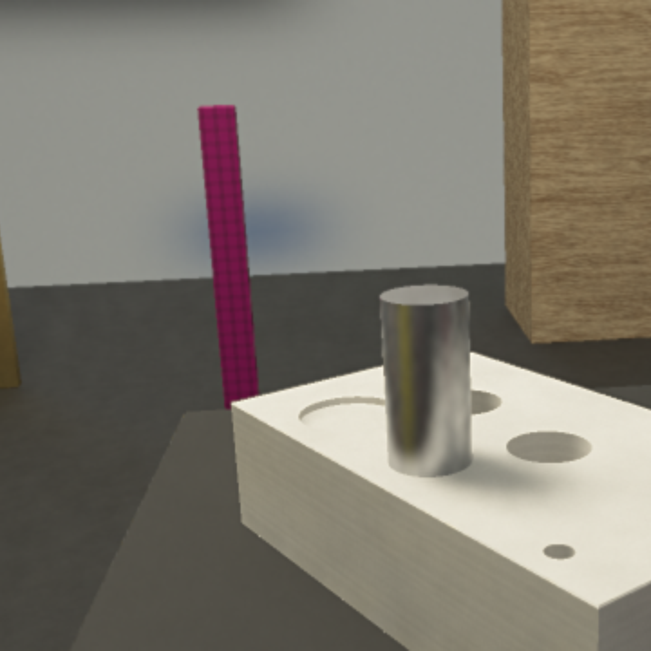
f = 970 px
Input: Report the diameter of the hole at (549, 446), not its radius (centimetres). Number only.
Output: 2.9
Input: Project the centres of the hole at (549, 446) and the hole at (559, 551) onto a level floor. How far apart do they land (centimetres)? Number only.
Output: 7.6
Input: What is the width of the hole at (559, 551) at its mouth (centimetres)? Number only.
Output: 0.9
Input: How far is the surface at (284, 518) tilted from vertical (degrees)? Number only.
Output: 0
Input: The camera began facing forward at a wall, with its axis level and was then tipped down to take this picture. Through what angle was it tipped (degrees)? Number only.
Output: 14
